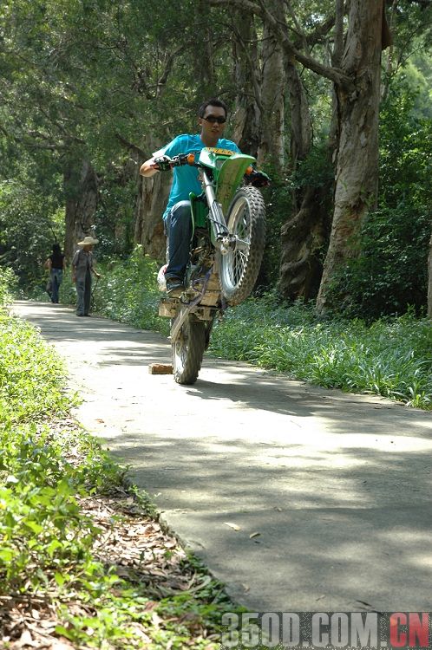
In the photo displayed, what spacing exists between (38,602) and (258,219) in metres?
4.64

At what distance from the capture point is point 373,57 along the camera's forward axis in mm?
14008

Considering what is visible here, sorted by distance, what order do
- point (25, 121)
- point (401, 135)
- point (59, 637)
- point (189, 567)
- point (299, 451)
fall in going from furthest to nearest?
point (25, 121) > point (401, 135) > point (299, 451) > point (189, 567) > point (59, 637)

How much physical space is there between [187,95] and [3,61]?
870cm

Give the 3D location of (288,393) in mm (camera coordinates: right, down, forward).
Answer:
(642, 604, 7855)

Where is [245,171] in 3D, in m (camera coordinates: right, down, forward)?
(0.26, -1.36, 7.84)

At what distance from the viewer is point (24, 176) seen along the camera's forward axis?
4253 cm

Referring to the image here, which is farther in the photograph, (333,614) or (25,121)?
(25,121)

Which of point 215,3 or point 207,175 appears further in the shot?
point 215,3

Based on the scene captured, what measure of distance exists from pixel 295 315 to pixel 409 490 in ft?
33.9

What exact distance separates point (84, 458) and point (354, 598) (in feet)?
7.37

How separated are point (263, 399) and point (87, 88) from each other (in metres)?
21.6

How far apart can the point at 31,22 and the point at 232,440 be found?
24.4 metres

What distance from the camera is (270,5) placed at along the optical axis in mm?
18094

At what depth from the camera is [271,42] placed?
20.5 metres

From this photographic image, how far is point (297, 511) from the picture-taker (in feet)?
12.5

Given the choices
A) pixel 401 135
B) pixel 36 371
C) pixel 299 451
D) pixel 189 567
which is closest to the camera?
pixel 189 567

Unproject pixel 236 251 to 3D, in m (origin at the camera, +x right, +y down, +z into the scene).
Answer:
(0.17, -0.61, 7.40)

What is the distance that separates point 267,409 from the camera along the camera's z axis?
6.69m

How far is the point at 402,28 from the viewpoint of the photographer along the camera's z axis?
23.8 meters

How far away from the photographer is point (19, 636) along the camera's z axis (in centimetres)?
249

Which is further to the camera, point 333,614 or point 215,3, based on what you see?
point 215,3

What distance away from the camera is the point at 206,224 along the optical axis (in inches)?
314
